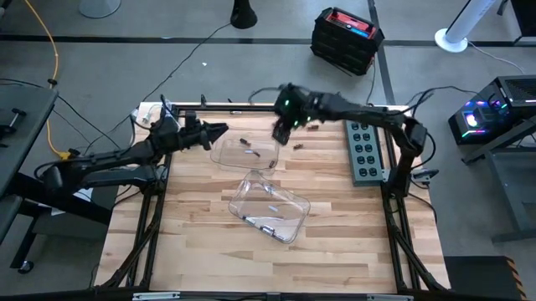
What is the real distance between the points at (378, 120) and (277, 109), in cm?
29.1
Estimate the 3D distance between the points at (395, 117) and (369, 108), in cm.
6.8
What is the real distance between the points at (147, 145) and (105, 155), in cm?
11.4
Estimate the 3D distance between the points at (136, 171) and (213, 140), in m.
0.288
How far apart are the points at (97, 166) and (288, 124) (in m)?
0.567
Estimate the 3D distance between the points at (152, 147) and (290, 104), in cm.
43.6
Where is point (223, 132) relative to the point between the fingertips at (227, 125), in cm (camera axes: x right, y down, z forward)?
-1.0, 2.4, -2.4
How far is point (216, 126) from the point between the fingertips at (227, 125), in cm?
3.9
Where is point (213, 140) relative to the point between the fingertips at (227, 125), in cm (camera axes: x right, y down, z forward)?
-3.7, 5.2, -3.8
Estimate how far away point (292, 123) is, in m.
0.850
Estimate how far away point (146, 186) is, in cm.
91.4
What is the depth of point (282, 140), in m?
0.842
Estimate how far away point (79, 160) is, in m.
0.708
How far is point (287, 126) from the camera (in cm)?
87.1
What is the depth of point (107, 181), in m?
0.814
